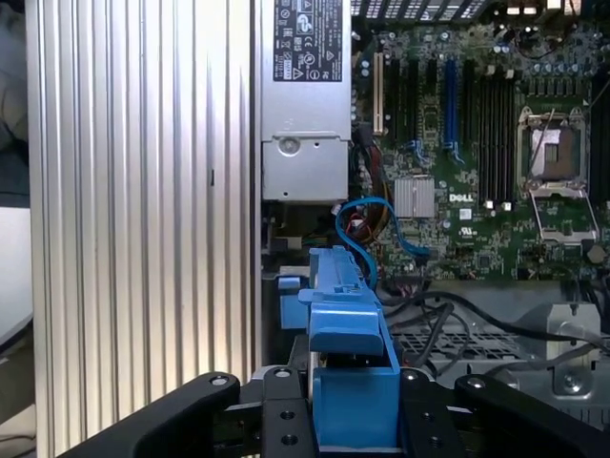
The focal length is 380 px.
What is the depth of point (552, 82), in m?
0.414
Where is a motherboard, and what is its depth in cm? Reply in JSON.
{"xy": [488, 116], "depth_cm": 41.6}
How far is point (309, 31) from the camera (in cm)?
27.4
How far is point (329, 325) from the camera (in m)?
0.111
